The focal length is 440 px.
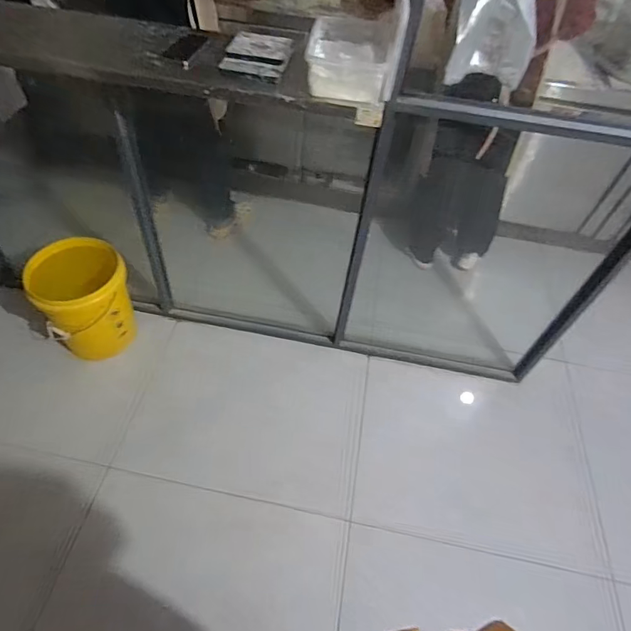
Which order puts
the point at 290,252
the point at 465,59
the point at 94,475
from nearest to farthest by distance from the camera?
the point at 465,59, the point at 94,475, the point at 290,252

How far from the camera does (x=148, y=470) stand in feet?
4.855

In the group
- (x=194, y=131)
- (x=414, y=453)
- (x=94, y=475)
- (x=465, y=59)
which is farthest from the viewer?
(x=194, y=131)

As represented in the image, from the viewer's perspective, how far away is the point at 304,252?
2.195 meters

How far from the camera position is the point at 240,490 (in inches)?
61.60

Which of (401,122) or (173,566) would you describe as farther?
(401,122)

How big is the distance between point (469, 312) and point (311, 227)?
2.743 ft

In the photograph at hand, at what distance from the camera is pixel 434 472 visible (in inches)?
63.96

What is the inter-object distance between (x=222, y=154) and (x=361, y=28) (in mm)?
1194

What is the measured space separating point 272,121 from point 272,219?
442 mm

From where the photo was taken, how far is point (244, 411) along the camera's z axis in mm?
1702

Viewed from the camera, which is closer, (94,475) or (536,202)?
(94,475)

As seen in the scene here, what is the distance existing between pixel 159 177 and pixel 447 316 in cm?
150.1

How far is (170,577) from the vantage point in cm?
131.6

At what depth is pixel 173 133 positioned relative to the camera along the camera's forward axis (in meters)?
1.980

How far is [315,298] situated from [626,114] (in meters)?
1.424

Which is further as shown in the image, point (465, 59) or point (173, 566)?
point (173, 566)

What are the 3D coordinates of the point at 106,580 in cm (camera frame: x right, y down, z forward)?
(-62.9, 79.8, 129.3)

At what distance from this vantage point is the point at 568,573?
4.473 feet

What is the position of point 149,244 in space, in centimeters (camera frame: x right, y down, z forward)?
(-60.5, -25.7, 158.1)

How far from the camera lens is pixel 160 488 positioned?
4.700 ft

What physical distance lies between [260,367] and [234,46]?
3.669ft

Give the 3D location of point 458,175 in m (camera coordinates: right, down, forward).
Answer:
(0.587, -0.577, 1.854)
